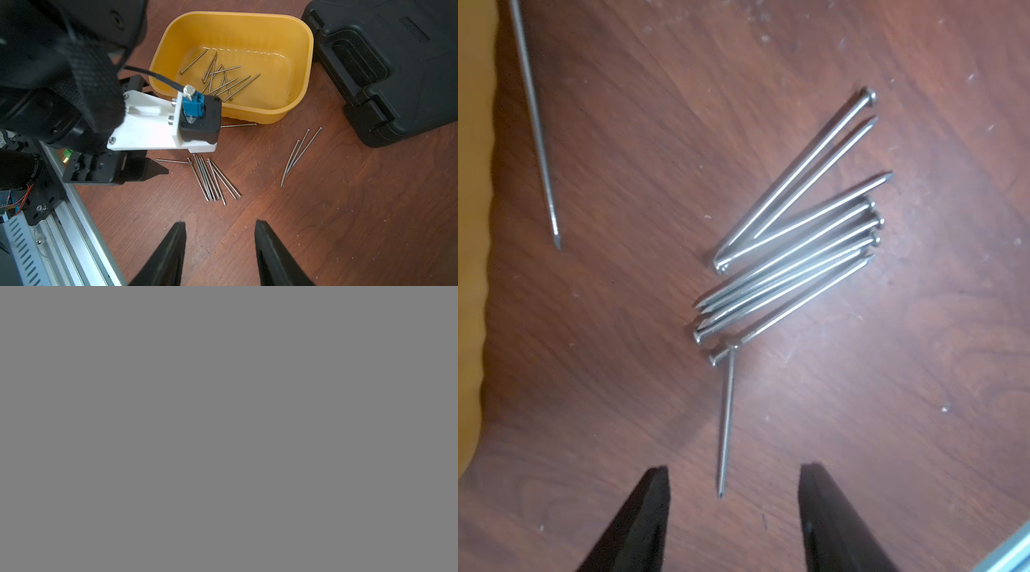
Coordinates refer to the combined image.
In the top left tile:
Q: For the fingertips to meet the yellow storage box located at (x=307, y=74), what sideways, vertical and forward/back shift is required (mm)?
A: Right by 114mm, then up by 65mm, then forward by 169mm.
